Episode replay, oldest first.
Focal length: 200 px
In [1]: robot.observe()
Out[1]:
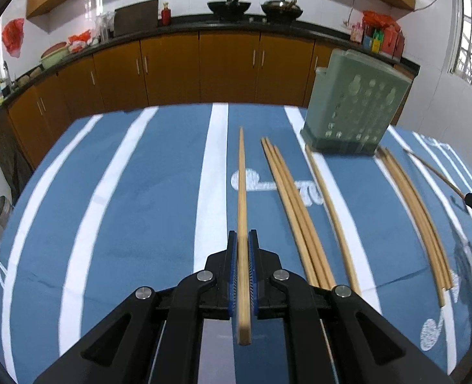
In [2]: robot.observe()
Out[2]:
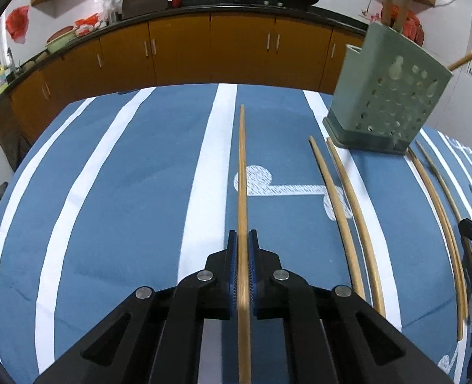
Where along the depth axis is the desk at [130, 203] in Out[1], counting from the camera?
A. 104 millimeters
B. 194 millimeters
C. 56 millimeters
B
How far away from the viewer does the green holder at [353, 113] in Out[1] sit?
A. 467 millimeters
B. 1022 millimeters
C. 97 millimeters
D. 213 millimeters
D
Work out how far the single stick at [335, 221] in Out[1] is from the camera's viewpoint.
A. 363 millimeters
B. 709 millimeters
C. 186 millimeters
C
